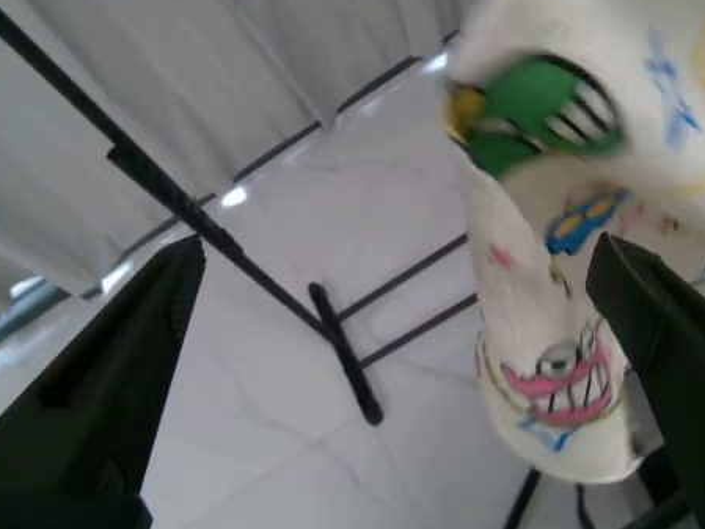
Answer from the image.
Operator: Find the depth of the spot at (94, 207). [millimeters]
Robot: 1528 mm.
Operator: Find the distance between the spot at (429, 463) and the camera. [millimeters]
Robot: 1042 mm.
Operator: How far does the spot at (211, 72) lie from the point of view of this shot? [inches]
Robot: 55.7 in.
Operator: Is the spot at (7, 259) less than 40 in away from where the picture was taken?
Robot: No.
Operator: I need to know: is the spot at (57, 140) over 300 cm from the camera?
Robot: No.
